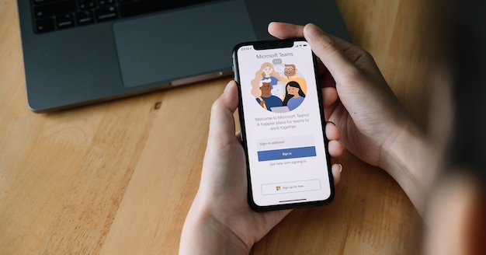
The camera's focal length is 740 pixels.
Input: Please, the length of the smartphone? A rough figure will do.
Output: 14 cm
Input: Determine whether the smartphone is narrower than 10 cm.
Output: Yes
